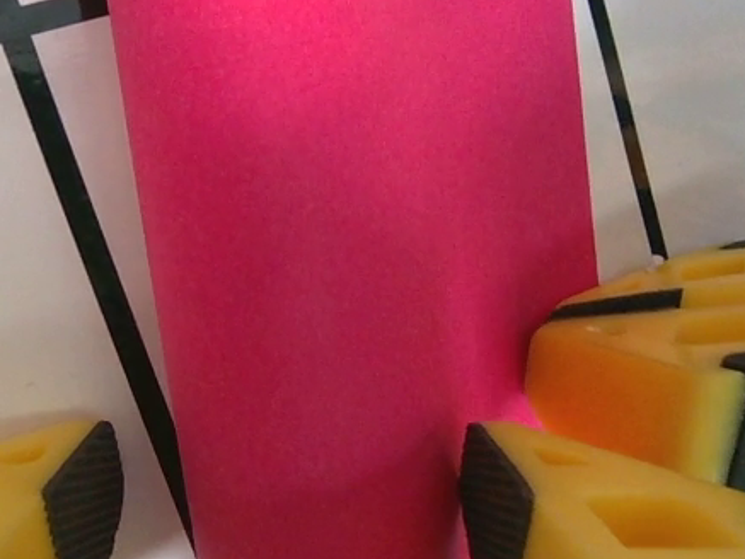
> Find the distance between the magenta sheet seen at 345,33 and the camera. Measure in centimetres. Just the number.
8.6
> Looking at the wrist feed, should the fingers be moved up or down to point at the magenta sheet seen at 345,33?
up
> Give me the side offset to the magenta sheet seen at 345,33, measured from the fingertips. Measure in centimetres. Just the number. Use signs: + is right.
+0.7
